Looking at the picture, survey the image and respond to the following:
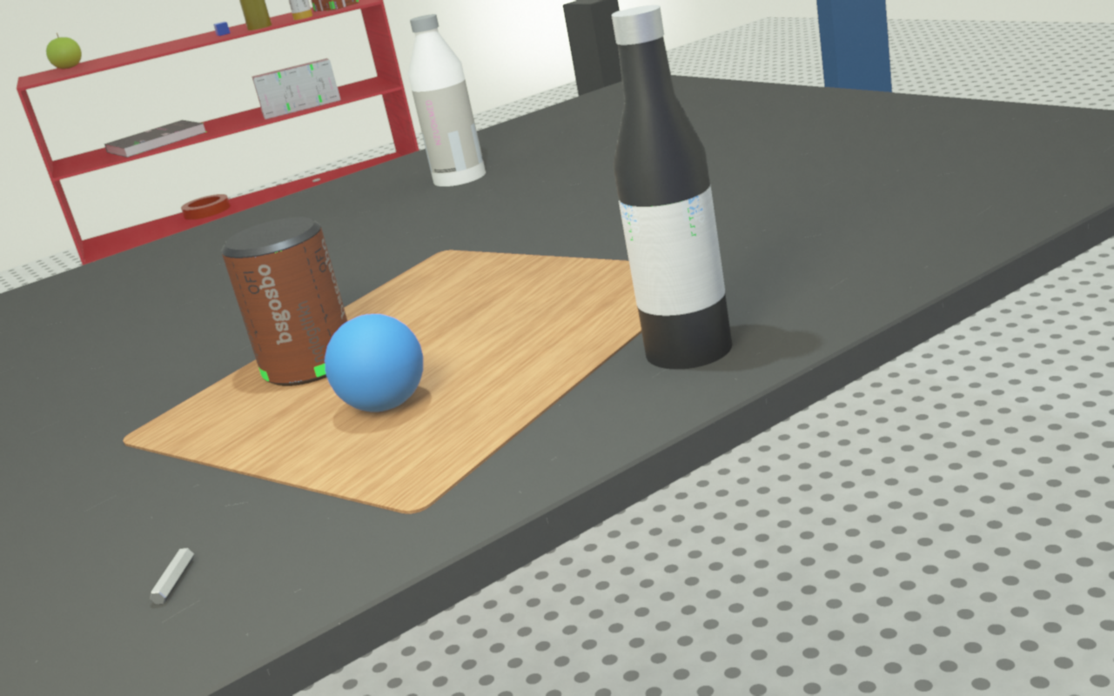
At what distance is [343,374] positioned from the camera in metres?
0.766

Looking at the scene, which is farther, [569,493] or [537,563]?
[537,563]

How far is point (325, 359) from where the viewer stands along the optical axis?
2.565 feet

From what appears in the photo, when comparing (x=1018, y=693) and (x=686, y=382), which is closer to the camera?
(x=686, y=382)

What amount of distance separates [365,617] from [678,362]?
0.284 m

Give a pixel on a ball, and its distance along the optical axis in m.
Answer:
(374, 363), 0.761 m

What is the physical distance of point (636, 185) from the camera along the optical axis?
2.399 feet

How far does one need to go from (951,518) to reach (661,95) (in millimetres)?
1556

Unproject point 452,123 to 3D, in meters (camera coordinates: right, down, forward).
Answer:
(-0.115, -0.248, 1.287)

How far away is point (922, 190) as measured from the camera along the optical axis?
3.305 ft

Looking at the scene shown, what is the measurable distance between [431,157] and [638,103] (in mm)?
624

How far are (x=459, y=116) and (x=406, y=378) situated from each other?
0.584 m

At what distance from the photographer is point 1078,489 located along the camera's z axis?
207.1 cm

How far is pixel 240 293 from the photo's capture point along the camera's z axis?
2.776ft

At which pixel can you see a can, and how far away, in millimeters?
(285, 297), 838 millimeters

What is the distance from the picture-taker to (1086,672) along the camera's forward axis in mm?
1668

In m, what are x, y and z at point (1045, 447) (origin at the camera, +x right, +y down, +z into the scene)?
(0.927, 0.189, 2.210)

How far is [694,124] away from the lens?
1359mm

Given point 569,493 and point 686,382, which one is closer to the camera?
point 569,493
